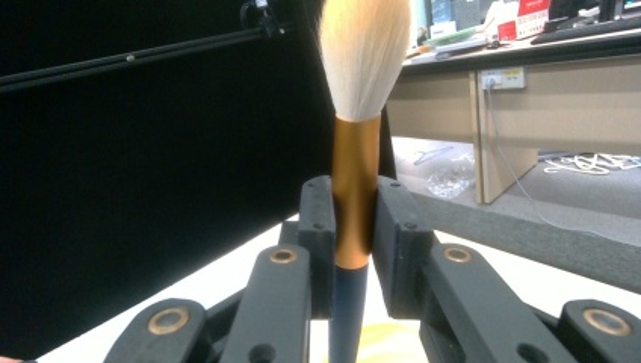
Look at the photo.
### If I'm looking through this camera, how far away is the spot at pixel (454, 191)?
6.2 feet

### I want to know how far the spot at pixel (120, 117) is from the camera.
3.1 feet

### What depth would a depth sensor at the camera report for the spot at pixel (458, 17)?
7.3 feet

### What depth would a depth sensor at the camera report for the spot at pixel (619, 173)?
5.7 feet

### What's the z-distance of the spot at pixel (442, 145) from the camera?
8.2 feet

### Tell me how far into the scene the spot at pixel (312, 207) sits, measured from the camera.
0.3 feet

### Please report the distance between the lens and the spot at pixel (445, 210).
6.0 feet

